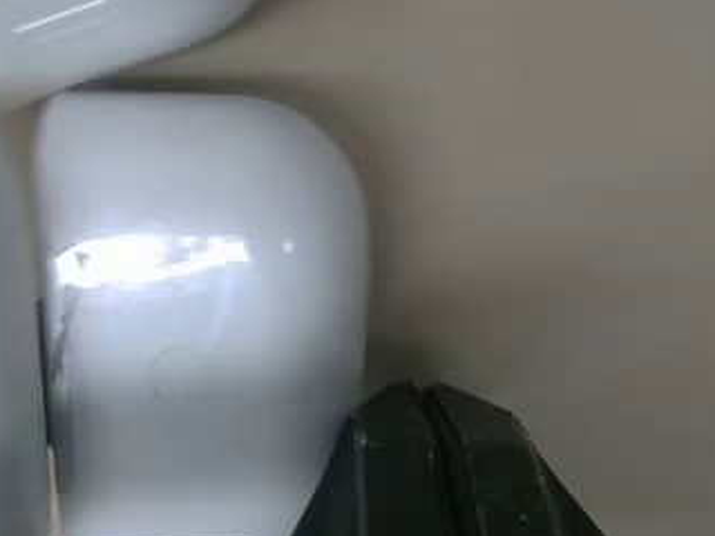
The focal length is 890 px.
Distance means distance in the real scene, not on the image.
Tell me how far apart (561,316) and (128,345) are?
0.048 meters

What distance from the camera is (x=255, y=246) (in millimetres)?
85

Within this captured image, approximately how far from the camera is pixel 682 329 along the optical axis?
10.3 centimetres

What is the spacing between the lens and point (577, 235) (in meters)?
0.099

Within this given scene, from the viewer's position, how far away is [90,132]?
3.36 inches

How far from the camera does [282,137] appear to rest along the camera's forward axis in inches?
3.46

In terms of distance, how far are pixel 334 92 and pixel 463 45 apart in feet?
0.047

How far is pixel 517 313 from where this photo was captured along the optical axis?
0.327 feet

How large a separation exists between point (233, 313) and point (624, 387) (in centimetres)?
4.7

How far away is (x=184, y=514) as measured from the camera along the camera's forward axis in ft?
0.285

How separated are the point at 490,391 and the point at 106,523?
0.045 metres

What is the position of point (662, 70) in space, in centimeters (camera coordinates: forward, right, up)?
(9.8, 3.3, 2.1)

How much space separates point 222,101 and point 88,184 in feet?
0.051

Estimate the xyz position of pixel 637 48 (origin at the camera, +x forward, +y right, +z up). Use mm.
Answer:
(97, 30, 23)

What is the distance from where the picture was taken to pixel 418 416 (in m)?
0.089

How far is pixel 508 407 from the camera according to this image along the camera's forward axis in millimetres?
102

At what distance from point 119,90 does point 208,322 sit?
2.5cm

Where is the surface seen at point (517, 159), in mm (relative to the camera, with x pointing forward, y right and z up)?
(97, 17, 12)
